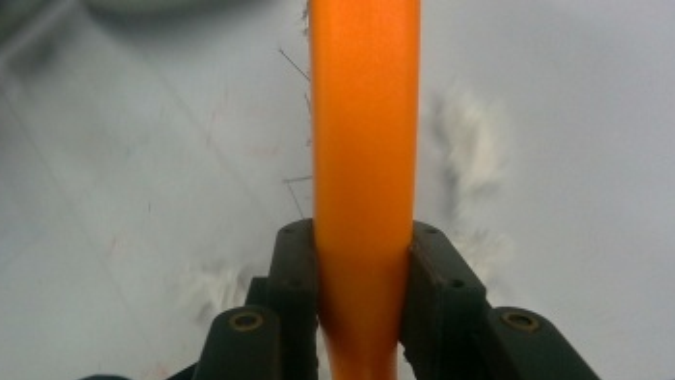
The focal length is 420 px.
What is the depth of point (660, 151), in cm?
17.9
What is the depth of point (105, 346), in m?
0.229
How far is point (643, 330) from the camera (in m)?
0.168
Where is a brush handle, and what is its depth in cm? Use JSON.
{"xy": [365, 116], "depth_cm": 8.2}
